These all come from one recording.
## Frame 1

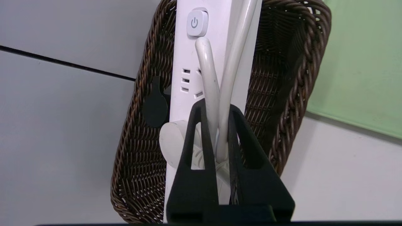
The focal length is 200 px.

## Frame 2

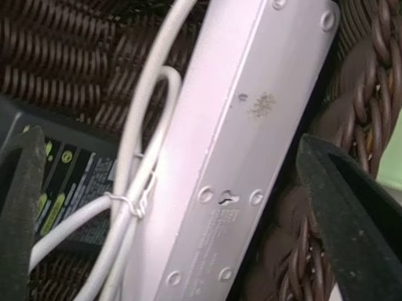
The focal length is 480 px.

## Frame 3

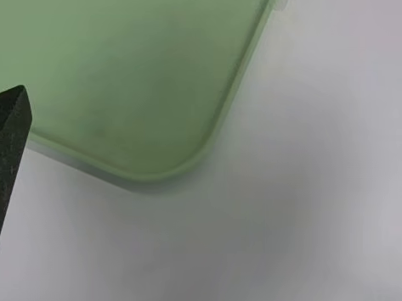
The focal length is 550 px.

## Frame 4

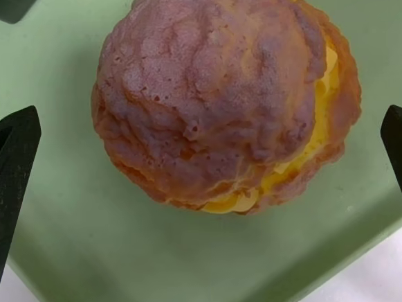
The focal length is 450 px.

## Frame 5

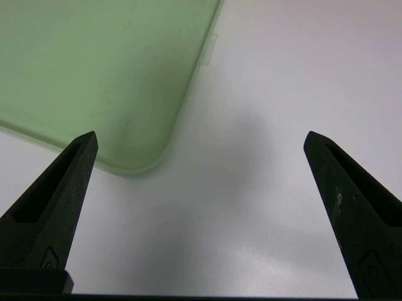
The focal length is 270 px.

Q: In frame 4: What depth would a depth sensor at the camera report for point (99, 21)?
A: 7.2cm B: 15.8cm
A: B: 15.8cm
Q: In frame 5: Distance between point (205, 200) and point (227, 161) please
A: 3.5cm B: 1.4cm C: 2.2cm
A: A: 3.5cm
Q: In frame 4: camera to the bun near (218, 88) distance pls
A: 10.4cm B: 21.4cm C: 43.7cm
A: A: 10.4cm
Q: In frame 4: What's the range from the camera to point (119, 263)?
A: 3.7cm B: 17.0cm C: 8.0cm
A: B: 17.0cm
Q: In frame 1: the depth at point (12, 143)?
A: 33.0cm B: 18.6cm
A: B: 18.6cm
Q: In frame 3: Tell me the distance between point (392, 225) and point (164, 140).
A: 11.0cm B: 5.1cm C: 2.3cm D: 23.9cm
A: A: 11.0cm
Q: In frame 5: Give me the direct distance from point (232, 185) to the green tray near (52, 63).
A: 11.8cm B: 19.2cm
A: B: 19.2cm
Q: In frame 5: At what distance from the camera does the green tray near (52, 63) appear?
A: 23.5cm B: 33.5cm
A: A: 23.5cm
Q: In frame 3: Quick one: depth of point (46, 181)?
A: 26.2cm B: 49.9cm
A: A: 26.2cm
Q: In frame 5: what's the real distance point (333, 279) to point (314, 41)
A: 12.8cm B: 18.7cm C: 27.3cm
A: B: 18.7cm
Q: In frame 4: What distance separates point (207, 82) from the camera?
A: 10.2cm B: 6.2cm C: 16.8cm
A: A: 10.2cm
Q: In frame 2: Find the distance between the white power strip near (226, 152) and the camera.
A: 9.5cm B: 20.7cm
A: B: 20.7cm
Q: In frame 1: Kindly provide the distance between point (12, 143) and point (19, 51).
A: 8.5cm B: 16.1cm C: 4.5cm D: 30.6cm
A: A: 8.5cm
